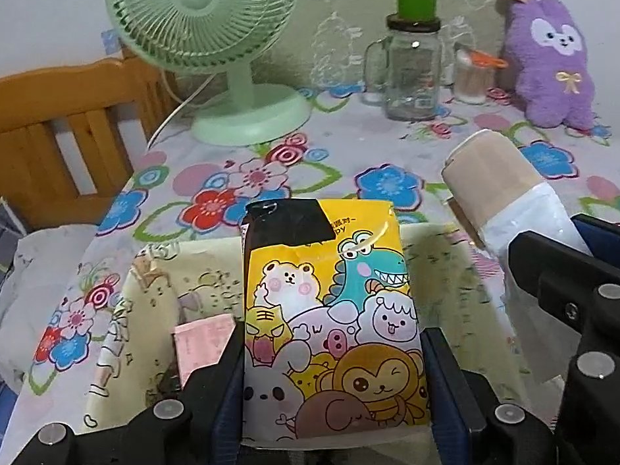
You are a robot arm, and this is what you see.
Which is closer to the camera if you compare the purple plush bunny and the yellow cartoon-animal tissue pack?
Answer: The yellow cartoon-animal tissue pack is closer.
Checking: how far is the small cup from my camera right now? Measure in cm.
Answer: The small cup sits about 55.6 centimeters away.
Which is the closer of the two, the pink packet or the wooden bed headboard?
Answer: The pink packet is closest.
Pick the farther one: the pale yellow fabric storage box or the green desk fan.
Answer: The green desk fan is further away.
